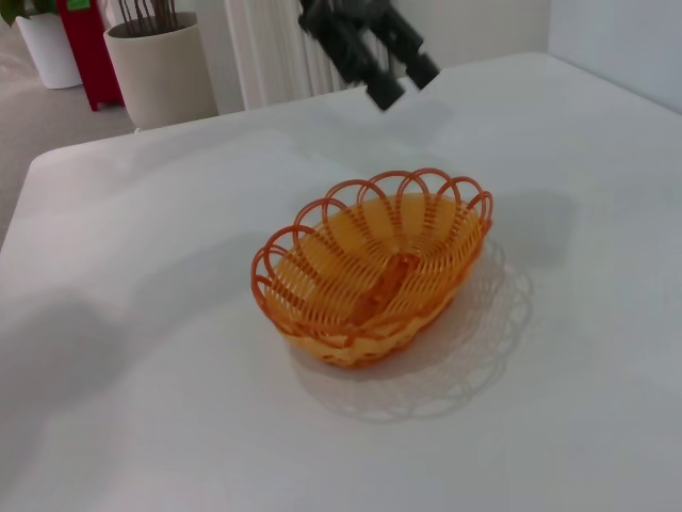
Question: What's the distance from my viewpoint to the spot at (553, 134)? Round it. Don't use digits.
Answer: Fifty-seven centimetres

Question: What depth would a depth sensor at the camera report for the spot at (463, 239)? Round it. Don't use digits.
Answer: Forty centimetres

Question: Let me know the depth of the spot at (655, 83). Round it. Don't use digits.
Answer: Sixty centimetres

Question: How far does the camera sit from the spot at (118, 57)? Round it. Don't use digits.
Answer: One hundred fifty-eight centimetres

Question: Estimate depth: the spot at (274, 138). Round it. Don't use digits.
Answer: Sixty-four centimetres

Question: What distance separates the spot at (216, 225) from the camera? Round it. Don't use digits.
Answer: Fifty centimetres

